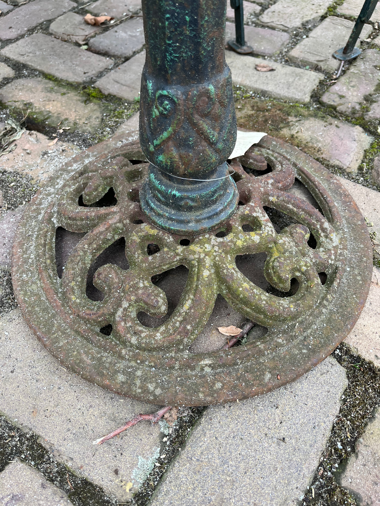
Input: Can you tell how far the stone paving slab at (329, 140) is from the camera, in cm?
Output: About 77.4 centimetres.
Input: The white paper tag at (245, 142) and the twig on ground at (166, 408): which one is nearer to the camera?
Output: Pretty sure it's the twig on ground.
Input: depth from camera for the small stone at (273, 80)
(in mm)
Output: Depth: 887 millimetres.
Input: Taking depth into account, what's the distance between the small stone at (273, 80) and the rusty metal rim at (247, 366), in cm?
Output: Looks like 56.7 centimetres.
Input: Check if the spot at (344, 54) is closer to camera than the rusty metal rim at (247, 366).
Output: no
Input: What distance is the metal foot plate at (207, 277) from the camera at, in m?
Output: Roughly 0.555 metres.
